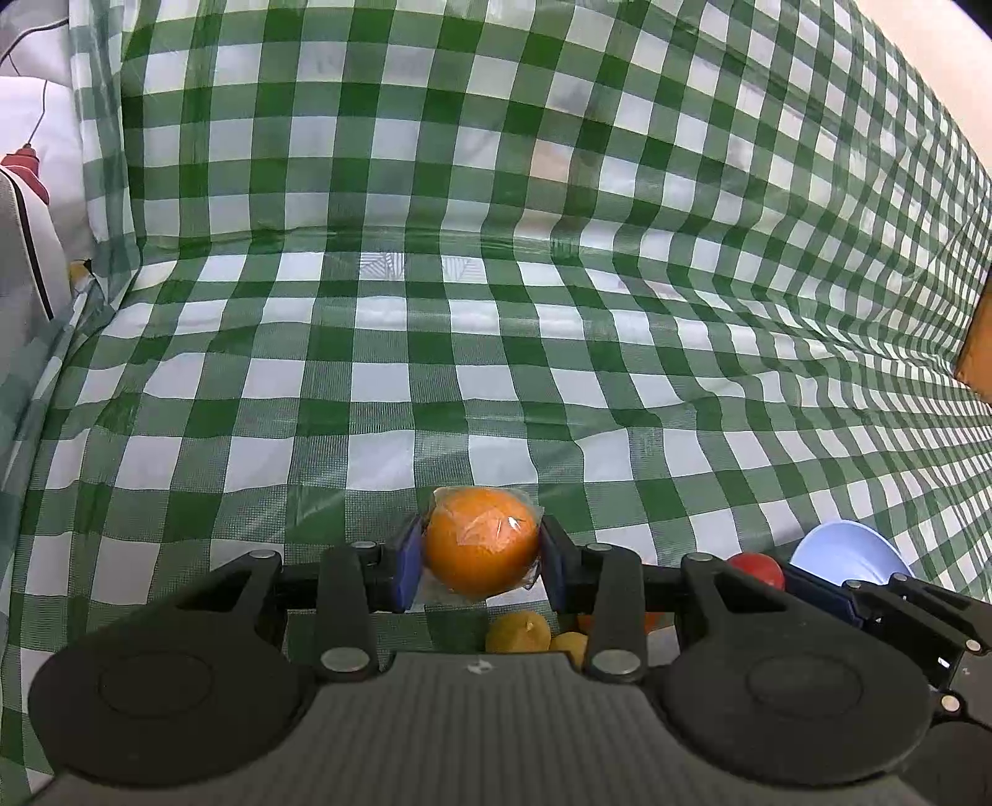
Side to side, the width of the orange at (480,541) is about 3.4 cm.
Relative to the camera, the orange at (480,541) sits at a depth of 12.9 cm.
